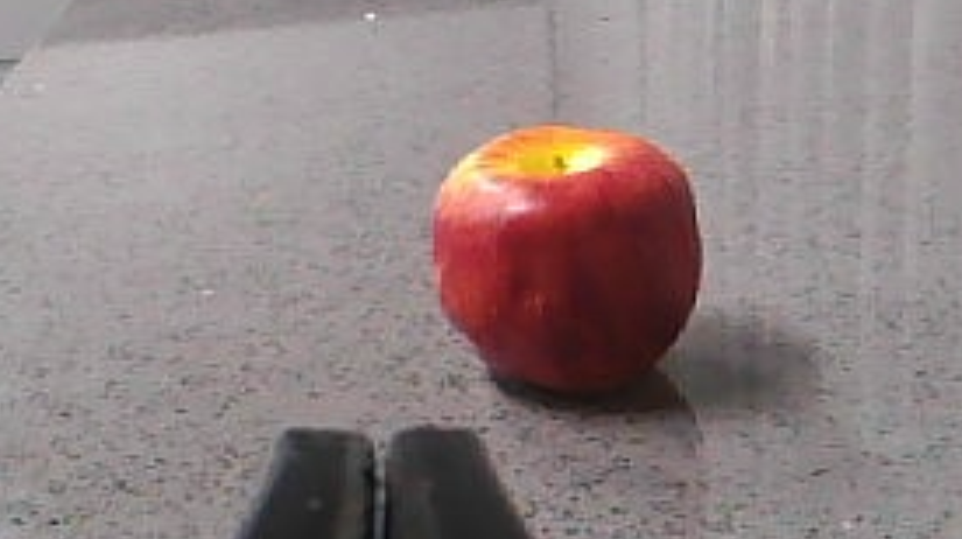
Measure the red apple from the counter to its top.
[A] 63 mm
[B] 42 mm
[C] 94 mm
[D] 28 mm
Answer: [A]
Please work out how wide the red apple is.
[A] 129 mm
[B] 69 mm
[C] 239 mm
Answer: [B]
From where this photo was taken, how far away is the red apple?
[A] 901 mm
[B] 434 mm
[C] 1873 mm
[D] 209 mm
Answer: [B]
